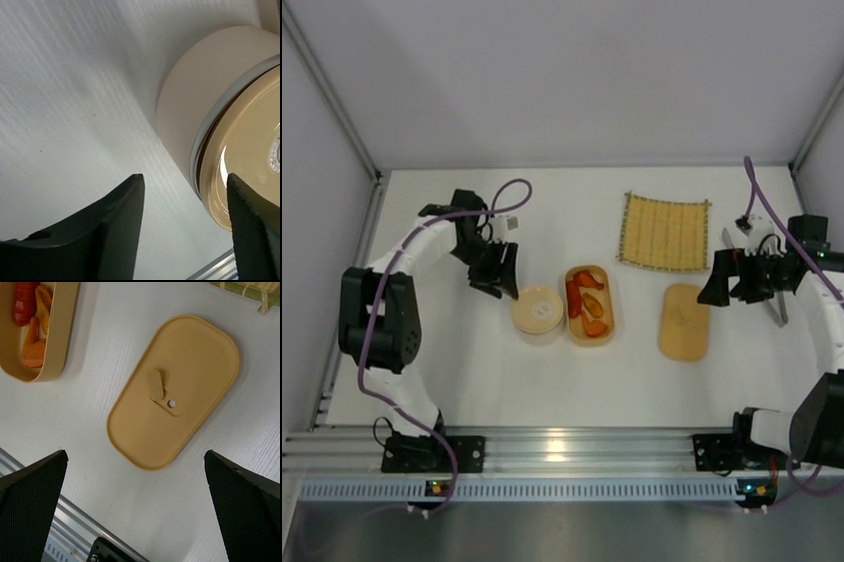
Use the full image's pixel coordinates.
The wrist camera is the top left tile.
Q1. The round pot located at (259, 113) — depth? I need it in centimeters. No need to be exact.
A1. 14 centimeters

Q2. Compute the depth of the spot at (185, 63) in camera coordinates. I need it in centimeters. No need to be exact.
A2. 18 centimeters

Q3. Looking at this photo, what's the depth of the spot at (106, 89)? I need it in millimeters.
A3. 183 millimeters

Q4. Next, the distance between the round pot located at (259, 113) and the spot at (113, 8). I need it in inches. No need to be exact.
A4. 4 inches

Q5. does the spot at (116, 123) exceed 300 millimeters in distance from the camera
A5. no

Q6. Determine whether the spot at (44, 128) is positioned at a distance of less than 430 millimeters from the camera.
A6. yes

